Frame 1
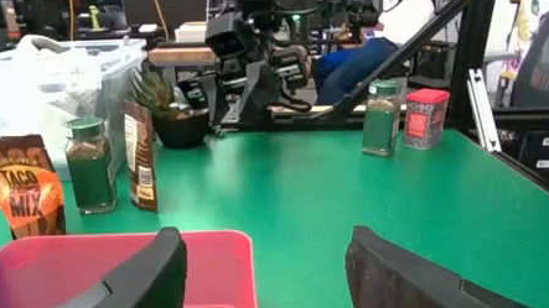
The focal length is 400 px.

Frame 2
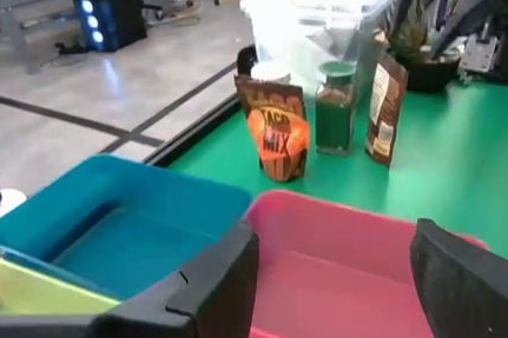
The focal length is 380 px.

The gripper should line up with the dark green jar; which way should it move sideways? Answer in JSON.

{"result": "right"}

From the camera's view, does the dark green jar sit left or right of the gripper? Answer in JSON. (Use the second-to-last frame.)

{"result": "left"}

